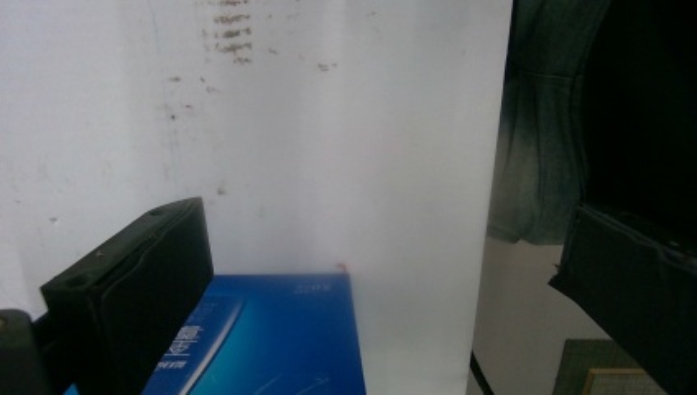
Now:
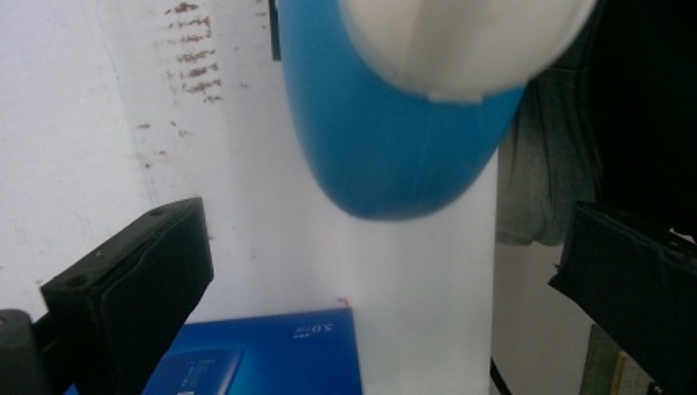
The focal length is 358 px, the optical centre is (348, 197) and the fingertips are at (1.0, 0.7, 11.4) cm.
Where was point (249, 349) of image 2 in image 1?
[252, 299]
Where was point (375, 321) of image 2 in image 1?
[370, 290]
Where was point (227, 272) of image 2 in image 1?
[236, 228]
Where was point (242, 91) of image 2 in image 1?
[270, 56]
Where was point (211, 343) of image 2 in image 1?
[216, 290]
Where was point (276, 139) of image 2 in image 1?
[297, 104]
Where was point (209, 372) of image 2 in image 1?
[213, 314]
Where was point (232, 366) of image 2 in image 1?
[234, 312]
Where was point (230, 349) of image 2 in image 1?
[234, 296]
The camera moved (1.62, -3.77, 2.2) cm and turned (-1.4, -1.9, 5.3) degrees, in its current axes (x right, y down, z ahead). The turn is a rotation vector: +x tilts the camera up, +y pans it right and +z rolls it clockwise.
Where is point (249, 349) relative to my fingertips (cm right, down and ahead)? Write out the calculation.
Same point in image 1: (252, 299)
Lens distortion: small
Corrected for the turn = (252, 299) rotated by (1.4, 1.9, -5.3) degrees = (274, 297)
Shift in y = 297 - 349 = -52 px
Pixels from centre = 297 - 197 = 100 px
Depth = (focal length · move down - pixels from centre · move ahead) / shift = (358 · (-3.77) - 100 · 2.2) / (-52) = (-1349.66 - 220) / (-52) = -1569.66 / (-52) = 30.2 cm
Right of the camera ≈ -8.5 cm
Down from the camera ≈ 12.9 cm
From the fingertips = (right, down, depth) - fingertips = (-8.5, 12.9, 30.2) - (1.0, 0.7, 11.4) = (-9.5, 12.2, 18.8) cm
Would the fingertips close on that exact spot? no
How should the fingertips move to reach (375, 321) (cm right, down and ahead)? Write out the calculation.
Same point in image 1: (370, 290)
Lens distortion: small
Corrected for the turn = (370, 290) rotated by (1.4, 1.9, -5.3) degrees = (390, 278)
Shift in y = 278 - 321 = -43 px
Pixels from centre = 278 - 197 = 81 px
Depth = (focal length · move down - pixels from centre · move ahead) / shift = (358 · (-3.77) - 81 · 2.2) / (-43) = (-1349.66 - 178.2) / (-43) = -1527.86 / (-43) = 35.5 cm
Right of the camera = (x - centre x) · depth / focal length = (375 - 348) · 35.5 / 358 = 2.7 cm
Down from the camera = (y - centre y) · depth / focal length = (321 - 197) · 35.5 / 358 = 12.3 cm
From the fingertips = (right, down, depth) - fingertips = (2.7, 12.3, 35.5) - (1.0, 0.7, 11.4) = (1.7, 11.6, 24.1) cm
Would the fingertips close on that exact spot? no
